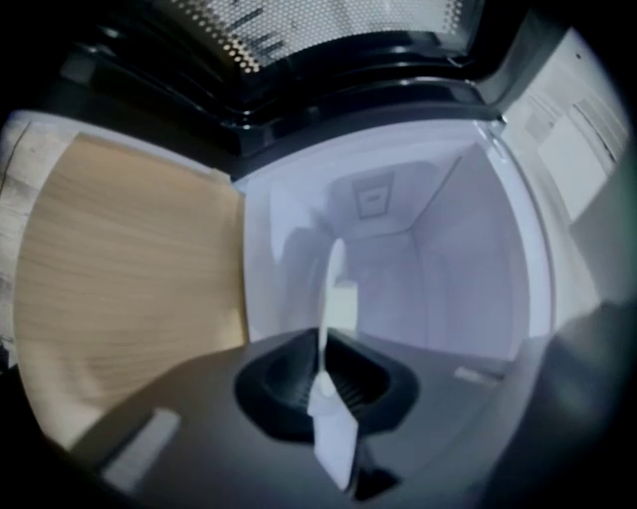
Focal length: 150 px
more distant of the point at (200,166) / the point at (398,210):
point at (398,210)
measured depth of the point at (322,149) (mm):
97
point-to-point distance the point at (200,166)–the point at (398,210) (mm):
285
